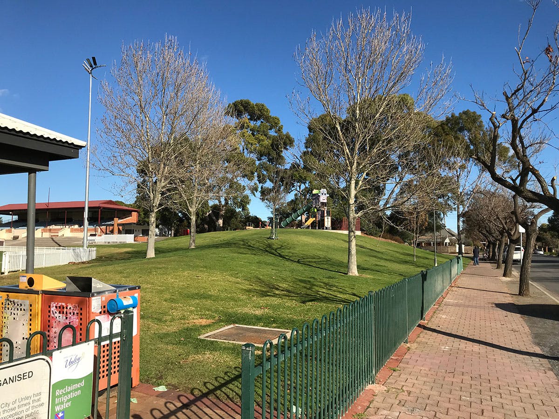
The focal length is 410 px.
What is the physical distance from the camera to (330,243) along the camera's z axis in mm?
35094

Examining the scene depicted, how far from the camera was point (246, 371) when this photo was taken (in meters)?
2.78

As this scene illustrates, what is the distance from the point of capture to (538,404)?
5195mm

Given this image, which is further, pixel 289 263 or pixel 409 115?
pixel 289 263

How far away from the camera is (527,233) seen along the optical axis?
608 inches

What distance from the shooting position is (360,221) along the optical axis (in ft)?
186

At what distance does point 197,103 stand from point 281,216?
133 feet

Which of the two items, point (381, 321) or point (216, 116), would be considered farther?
point (216, 116)

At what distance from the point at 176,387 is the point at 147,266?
1182 centimetres

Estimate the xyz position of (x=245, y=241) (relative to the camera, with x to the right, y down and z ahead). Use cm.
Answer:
(-249, 236, 3006)

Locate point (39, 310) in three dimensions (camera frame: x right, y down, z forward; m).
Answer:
(-2.60, 1.10, 4.48)

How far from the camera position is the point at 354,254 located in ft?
64.1

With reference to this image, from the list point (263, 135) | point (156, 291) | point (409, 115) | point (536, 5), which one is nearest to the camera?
point (536, 5)

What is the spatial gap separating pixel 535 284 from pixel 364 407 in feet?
68.1

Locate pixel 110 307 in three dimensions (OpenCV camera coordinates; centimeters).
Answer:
(-182, 105, 444)

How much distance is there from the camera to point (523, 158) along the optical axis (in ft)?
30.6

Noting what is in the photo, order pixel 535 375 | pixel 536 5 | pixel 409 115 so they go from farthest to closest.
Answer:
pixel 409 115 > pixel 536 5 > pixel 535 375

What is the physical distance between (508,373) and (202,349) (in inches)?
192

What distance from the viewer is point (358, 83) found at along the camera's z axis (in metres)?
18.1

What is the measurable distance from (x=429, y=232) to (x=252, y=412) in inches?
2906

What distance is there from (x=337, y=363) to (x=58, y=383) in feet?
9.16

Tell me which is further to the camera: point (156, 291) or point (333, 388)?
point (156, 291)

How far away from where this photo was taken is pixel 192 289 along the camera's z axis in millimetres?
12406
